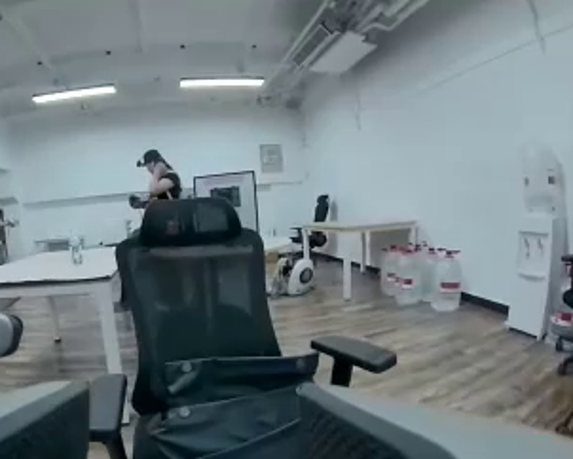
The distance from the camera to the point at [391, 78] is 3.55 metres.
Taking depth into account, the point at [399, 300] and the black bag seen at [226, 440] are 2.83 metres apart.
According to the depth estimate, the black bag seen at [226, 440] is 0.45 metres from the camera.
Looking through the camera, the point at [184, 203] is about 0.99 metres away.
